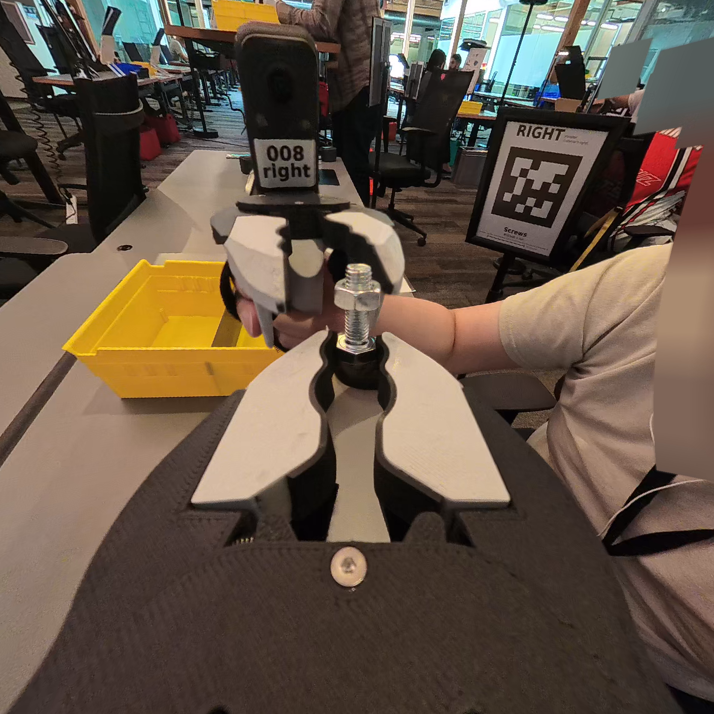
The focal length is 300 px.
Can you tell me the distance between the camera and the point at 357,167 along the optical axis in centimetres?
203.1

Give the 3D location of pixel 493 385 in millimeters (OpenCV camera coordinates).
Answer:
(281, 56, 626)

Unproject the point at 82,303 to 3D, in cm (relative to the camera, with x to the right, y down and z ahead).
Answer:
(-50.2, -10.1, 55.3)

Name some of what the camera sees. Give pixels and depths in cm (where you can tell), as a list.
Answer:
- beige short sleeve (564,319): 33.9 cm
- grey tabletop (115,444): 36.7 cm
- silver threaded steel bolt (356,307): 10.9 cm
- yellow plastic bin (154,346)

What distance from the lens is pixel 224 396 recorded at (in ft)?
1.42

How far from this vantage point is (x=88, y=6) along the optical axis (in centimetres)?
399.5

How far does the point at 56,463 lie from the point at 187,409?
138 millimetres

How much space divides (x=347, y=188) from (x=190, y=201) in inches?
24.18

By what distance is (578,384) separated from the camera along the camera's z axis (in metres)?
0.35

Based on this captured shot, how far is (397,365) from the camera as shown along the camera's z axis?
104 mm

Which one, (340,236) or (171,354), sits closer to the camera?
(340,236)

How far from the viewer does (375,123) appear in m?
1.90

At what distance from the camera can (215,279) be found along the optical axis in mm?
509

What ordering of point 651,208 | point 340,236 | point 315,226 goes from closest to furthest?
point 340,236, point 315,226, point 651,208

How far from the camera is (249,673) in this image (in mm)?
40

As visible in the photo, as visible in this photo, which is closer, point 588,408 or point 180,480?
point 180,480

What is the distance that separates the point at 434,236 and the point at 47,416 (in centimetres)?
280.0

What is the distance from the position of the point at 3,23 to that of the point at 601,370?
212.14 inches
